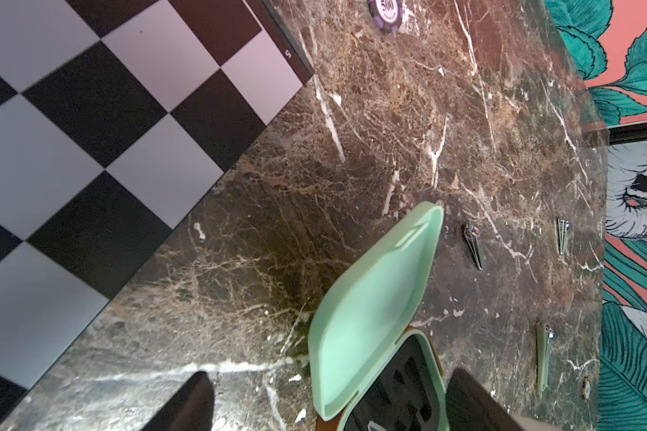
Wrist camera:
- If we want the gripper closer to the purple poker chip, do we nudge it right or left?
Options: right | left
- right
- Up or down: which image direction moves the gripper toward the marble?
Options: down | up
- up
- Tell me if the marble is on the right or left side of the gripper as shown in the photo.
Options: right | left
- right
